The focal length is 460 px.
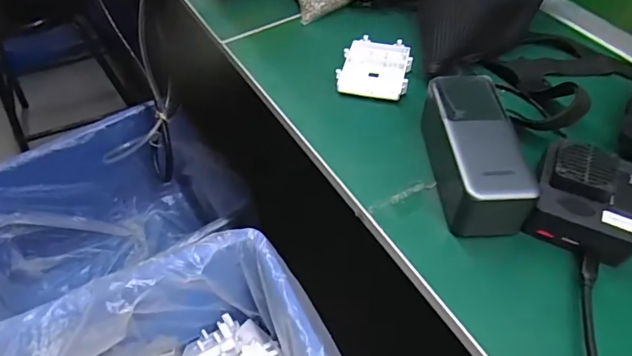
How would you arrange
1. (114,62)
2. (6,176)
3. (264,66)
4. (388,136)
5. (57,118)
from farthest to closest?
(57,118)
(114,62)
(6,176)
(264,66)
(388,136)

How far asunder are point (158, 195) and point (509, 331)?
1.051 m

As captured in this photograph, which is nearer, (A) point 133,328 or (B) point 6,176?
(A) point 133,328

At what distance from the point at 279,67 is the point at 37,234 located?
890mm

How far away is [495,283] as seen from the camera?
1.179 feet

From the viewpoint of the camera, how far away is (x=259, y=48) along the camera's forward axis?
49.5cm

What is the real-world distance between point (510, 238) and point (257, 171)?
0.614 meters

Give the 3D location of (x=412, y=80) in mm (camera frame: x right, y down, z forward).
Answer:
(93, -94, 443)

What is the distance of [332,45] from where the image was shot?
1.592 feet

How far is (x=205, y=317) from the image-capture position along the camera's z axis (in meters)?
0.639

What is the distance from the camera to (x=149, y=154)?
1.026 m

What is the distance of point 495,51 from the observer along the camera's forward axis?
17.56 inches

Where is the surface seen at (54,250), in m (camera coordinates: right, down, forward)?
(-0.625, 0.173, 1.097)

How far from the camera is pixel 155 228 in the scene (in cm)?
115.4

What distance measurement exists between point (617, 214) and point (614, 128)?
108 mm

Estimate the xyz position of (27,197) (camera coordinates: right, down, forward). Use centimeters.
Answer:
(-62.0, 4.3, 98.8)

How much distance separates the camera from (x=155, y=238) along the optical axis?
114.3cm

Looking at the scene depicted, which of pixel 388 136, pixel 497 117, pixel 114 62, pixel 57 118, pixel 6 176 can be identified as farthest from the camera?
pixel 57 118

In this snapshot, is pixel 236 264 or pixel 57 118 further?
pixel 57 118

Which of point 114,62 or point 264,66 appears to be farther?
point 114,62

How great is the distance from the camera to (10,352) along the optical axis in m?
0.460

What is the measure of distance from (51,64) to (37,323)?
3.810 ft

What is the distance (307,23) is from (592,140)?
310mm
